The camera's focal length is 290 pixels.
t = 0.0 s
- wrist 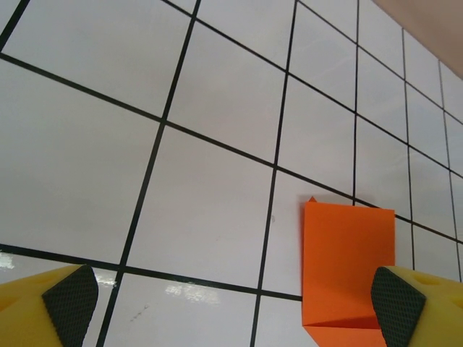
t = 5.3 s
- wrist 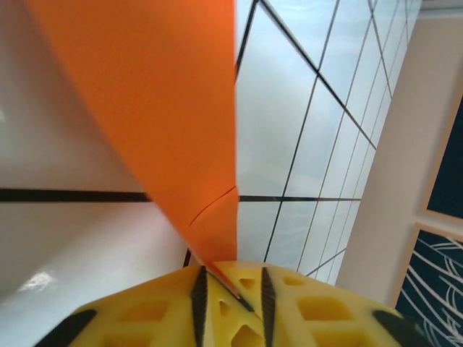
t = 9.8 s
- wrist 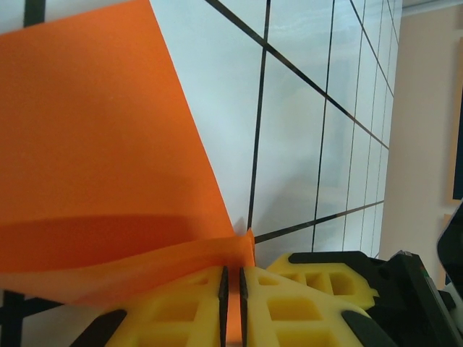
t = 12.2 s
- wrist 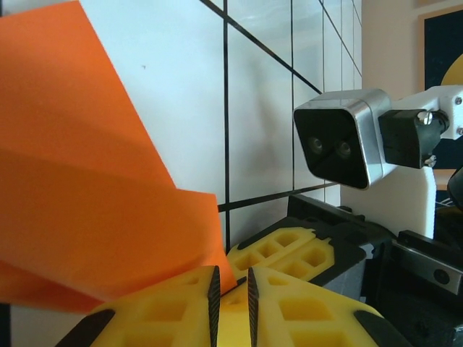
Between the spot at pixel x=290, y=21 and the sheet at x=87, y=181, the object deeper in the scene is the spot at pixel x=290, y=21.
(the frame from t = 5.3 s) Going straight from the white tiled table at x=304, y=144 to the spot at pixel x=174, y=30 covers 16.0 centimetres.
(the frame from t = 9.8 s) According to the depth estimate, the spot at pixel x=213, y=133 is 11.6 centimetres from the camera.
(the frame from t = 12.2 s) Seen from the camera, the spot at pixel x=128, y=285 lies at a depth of 9.2 centimetres.
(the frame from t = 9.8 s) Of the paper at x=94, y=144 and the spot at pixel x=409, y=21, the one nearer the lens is the paper at x=94, y=144.
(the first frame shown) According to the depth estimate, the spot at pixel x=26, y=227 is 14.9 centimetres from the camera.
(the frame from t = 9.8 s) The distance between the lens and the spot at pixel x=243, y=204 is 13.8 centimetres.
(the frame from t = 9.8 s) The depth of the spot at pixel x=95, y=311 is 7.9 centimetres.
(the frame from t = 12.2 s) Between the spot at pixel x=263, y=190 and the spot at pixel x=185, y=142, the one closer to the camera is the spot at pixel x=185, y=142.
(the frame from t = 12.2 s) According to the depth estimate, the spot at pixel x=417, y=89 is 57.6 centimetres from the camera.
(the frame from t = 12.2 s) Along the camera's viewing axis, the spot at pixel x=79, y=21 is 8.1 centimetres out.
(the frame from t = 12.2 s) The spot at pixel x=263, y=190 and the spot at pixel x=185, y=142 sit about 8.0 centimetres from each other.
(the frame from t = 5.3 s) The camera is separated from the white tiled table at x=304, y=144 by 23.3 centimetres.
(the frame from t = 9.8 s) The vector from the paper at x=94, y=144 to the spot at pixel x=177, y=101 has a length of 3.3 centimetres.
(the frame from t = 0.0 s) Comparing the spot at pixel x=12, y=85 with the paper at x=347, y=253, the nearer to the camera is the spot at pixel x=12, y=85.
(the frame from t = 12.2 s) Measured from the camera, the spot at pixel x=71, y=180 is 8.0 centimetres away.
